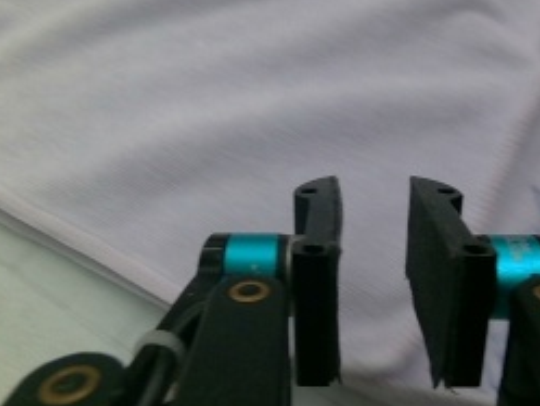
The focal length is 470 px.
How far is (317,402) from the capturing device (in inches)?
5.35

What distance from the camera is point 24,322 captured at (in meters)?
0.158

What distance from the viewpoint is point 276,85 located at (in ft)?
0.670

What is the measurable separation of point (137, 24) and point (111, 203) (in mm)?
96

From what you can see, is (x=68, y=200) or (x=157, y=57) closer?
(x=68, y=200)

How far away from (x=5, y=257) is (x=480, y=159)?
6.87 inches

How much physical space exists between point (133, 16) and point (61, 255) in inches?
4.79

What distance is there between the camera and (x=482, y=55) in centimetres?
20.6

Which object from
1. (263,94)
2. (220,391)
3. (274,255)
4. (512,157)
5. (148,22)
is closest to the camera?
(220,391)

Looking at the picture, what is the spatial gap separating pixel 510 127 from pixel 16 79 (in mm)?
210

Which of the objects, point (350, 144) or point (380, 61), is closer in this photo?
point (350, 144)

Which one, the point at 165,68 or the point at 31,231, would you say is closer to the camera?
the point at 31,231

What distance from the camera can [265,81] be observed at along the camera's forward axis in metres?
0.206

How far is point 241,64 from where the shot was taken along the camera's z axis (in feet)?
0.696

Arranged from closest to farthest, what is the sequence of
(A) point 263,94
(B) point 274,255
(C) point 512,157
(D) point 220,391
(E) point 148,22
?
(D) point 220,391 → (B) point 274,255 → (C) point 512,157 → (A) point 263,94 → (E) point 148,22

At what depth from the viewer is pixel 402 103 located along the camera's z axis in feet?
0.632

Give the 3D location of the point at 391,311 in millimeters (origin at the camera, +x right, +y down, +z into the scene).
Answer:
(37, 33, 140)

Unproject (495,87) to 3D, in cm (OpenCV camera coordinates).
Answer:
(9.9, -5.0, 19.4)

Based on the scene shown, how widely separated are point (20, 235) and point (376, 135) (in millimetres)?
135

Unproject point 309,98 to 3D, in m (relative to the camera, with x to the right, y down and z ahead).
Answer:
(0.017, -0.044, 0.198)

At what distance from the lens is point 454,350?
7.5 centimetres

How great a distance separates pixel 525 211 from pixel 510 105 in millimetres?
51

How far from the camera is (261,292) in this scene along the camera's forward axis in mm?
73
